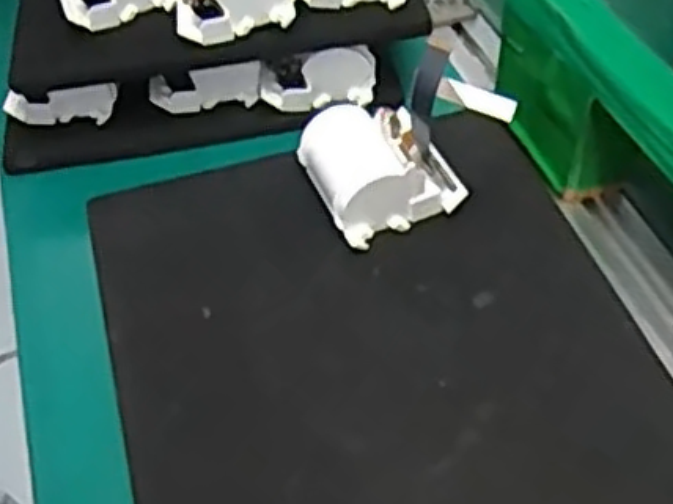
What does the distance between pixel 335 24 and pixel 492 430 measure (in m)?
0.264

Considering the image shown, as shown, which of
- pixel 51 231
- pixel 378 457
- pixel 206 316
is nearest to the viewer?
pixel 378 457

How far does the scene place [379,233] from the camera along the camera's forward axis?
1.726 ft

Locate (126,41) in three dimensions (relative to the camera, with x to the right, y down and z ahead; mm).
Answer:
(-130, -130, 583)

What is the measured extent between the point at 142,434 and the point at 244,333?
73 mm

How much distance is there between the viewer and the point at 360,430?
0.451 metres

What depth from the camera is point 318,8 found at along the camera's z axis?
0.572m

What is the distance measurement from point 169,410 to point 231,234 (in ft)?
0.373

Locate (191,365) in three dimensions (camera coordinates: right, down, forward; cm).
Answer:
(-7.1, 5.6, 47.3)

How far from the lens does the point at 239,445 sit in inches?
17.44

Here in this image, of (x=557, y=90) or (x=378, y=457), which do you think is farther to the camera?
(x=557, y=90)

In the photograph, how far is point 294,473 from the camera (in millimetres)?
435

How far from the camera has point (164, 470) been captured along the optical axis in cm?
43.4

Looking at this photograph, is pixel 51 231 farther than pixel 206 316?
Yes

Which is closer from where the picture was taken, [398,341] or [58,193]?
[398,341]

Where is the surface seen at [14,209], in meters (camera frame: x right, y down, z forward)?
(-0.194, -0.025, 0.567)

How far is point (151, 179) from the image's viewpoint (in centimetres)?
57.8

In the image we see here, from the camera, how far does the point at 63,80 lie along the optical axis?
567 mm

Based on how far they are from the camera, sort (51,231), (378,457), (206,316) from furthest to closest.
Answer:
(51,231)
(206,316)
(378,457)

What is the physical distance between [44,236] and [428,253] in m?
0.219

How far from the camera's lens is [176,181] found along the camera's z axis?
574 mm

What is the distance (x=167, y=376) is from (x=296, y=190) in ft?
0.443

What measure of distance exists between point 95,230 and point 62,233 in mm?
19
